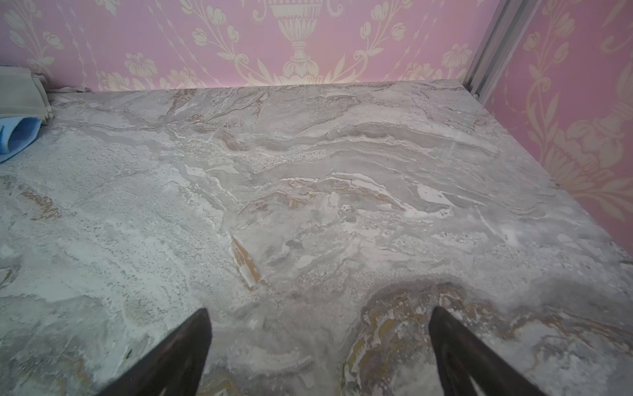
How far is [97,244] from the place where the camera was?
0.643 ft

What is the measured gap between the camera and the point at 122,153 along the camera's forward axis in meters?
0.274

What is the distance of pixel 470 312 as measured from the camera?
6.19 inches

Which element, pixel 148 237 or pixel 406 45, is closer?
pixel 148 237

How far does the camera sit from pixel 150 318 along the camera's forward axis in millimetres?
157

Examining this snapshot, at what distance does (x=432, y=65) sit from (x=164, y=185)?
45.7 cm

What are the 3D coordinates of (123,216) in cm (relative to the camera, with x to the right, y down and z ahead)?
(-18.8, 2.2, 21.4)

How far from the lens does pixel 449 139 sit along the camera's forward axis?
0.931 ft

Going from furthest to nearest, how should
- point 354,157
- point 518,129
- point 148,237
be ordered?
point 518,129 → point 354,157 → point 148,237

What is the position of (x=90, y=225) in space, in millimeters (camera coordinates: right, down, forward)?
(-213, 28, 208)

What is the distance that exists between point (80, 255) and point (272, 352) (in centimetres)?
18.4

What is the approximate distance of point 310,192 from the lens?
0.756 feet

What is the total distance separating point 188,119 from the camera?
0.320 meters

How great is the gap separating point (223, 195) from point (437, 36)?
0.410 metres

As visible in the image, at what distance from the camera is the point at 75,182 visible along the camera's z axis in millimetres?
244

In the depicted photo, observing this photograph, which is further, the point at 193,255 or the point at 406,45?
the point at 406,45

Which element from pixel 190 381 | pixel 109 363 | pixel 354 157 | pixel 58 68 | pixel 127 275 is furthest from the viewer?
pixel 58 68

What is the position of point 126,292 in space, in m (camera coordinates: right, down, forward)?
(-0.146, 0.071, 0.169)

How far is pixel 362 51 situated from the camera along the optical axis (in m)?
0.381

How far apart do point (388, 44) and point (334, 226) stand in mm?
331

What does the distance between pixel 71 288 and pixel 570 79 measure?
21.95 inches

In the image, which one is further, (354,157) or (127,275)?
(354,157)

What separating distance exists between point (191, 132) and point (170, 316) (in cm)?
22.3
